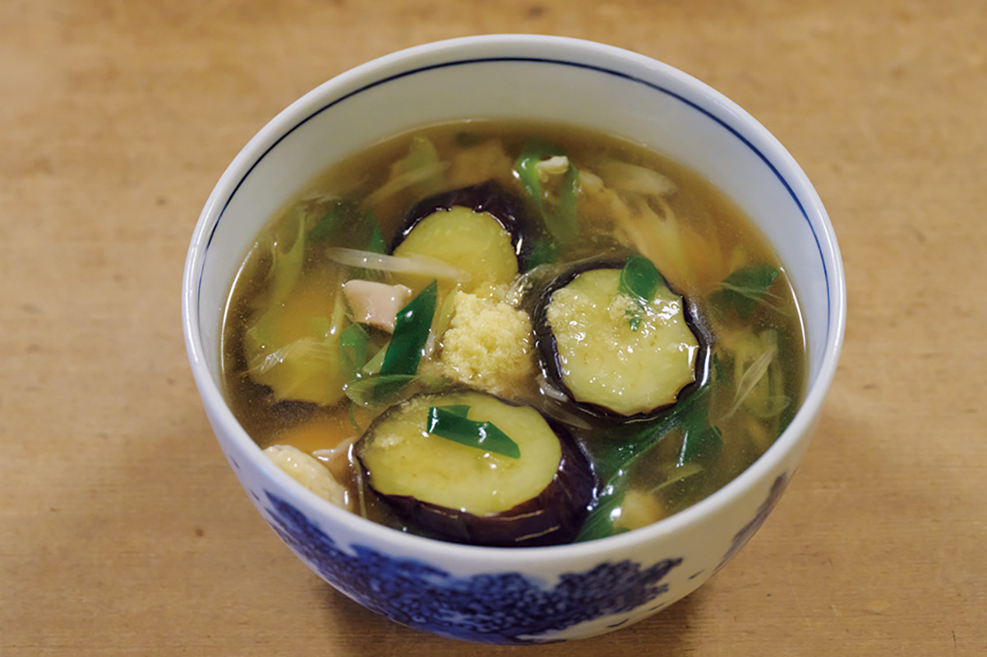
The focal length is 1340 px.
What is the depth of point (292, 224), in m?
0.294
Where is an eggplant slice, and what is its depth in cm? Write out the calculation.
Pixel: (480, 474)
Endpoints: (357, 446), (590, 499)
Span in pixels = √((590 − 357)² + (499 − 446)²) = 239 px
Physical span ≈ 4.3 cm
Distance from the camera = focal length × physical span / span in pixels = 1340 × 4.3 / 239 = 24.1 cm
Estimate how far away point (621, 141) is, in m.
0.308
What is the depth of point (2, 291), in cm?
33.2
